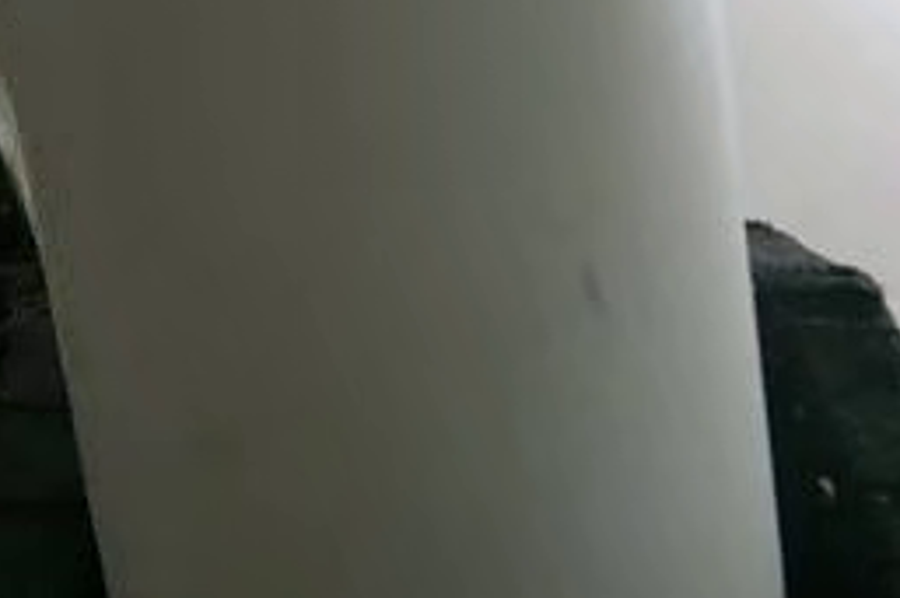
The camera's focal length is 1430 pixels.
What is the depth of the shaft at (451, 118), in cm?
5.9
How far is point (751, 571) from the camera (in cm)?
5.9
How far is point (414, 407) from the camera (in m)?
0.055
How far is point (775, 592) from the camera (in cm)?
6.1
